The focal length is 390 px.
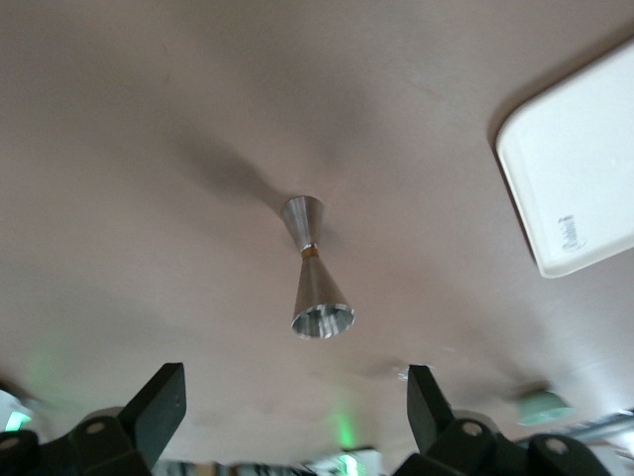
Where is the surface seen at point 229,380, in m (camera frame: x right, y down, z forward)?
(-0.146, 0.222, 0.615)

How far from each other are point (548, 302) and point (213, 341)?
510mm

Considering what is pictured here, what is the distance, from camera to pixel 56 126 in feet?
0.837

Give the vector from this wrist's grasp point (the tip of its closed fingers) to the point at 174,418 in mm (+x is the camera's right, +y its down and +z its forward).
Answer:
(-43, 3, -24)

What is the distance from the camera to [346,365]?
0.647 metres

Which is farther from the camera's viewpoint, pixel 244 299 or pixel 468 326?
pixel 468 326

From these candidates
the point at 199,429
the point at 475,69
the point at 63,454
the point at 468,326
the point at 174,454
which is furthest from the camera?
the point at 174,454

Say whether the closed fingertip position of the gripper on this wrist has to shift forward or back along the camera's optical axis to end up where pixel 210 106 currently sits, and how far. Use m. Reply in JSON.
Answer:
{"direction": "forward", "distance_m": 0.099}

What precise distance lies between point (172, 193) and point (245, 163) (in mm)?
66

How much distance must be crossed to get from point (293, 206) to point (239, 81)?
0.397ft

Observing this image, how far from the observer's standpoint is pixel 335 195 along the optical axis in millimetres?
347

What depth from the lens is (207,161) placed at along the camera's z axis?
0.297 m

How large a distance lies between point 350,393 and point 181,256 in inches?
20.46

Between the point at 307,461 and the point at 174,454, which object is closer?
the point at 174,454

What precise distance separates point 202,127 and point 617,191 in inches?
16.83

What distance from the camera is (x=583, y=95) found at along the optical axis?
1.005 ft

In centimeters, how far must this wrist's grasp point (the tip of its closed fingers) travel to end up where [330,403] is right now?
68.0

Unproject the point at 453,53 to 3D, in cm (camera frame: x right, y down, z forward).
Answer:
(9.2, -13.1, 26.3)

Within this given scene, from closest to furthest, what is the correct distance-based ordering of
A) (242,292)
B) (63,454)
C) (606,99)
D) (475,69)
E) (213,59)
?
(63,454)
(213,59)
(475,69)
(606,99)
(242,292)

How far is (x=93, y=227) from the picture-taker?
327mm

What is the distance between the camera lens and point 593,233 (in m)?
0.464

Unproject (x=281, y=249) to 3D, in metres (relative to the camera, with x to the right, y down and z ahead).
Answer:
(-0.039, 0.007, 0.392)

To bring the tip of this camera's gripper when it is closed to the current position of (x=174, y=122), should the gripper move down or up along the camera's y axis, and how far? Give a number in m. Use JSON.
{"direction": "up", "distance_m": 0.146}

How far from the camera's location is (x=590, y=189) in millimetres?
400

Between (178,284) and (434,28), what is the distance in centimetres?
33.0

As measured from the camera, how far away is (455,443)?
0.098 meters

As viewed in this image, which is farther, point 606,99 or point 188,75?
point 606,99
